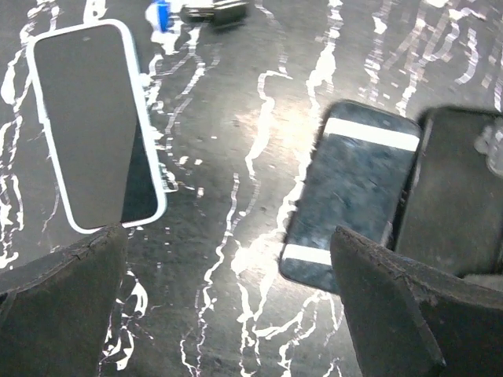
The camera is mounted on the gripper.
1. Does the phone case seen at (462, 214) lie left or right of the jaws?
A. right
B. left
A.
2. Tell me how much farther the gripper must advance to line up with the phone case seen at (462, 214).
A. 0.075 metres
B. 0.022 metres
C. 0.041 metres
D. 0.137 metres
A.
